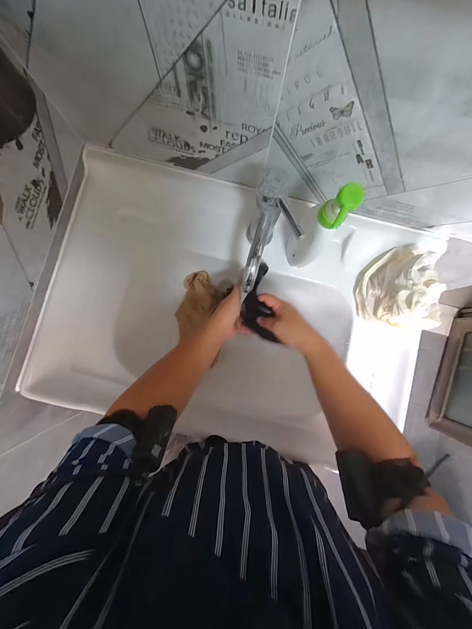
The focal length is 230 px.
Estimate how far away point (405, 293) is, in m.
0.396
